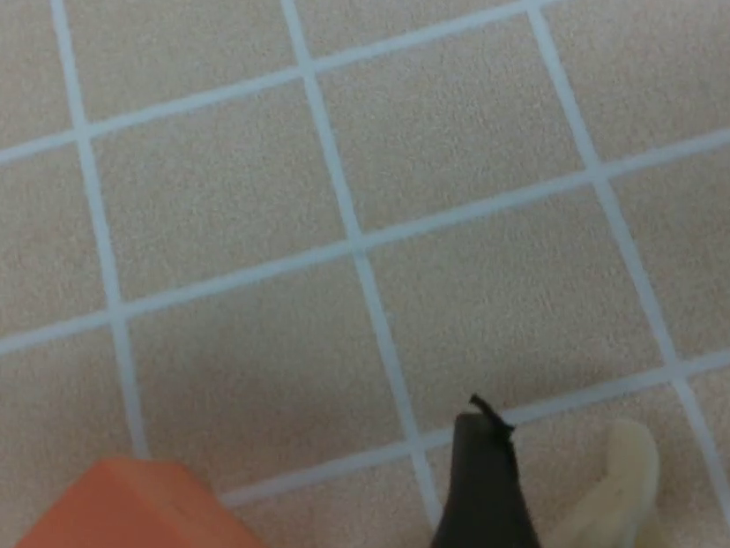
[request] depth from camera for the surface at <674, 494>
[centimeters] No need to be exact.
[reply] 14
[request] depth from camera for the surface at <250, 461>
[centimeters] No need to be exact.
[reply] 15
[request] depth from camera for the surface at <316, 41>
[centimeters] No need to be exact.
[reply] 17
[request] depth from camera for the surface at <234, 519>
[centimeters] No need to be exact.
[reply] 14
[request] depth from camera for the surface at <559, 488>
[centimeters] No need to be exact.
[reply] 14
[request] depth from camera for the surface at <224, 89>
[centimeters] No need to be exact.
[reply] 17
